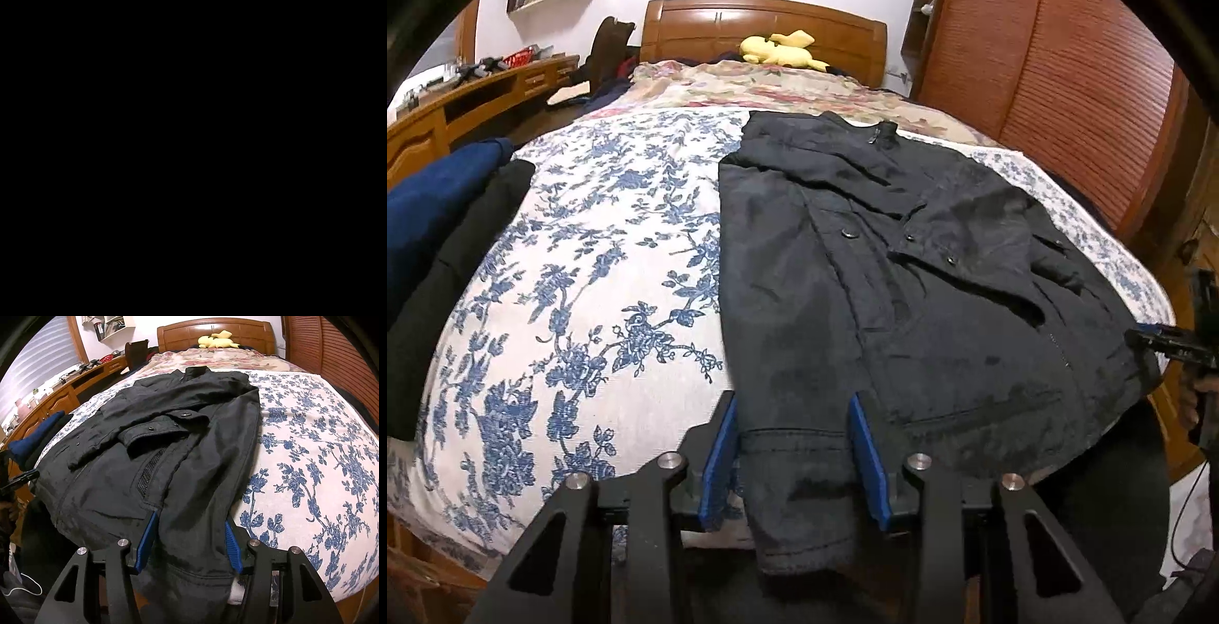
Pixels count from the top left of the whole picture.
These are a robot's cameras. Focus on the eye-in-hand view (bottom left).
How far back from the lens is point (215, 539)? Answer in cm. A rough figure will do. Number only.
10
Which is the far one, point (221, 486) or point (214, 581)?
point (221, 486)
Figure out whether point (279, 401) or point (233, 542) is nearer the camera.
point (233, 542)
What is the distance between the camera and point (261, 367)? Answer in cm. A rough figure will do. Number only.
45
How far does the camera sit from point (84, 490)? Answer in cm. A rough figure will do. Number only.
15
